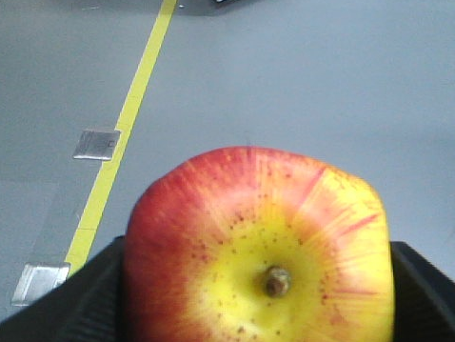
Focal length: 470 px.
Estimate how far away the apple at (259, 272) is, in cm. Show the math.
Actual span ≈ 5.7 cm
Edge pixels: (123, 272), (391, 272)
Span in pixels = 391 - 123 = 268 px
Distance = focal length * actual span / span in pixels = 470 * 5.7 / 268 = 10.0 cm
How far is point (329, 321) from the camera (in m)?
0.091
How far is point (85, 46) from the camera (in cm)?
173.6
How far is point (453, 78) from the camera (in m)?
1.542
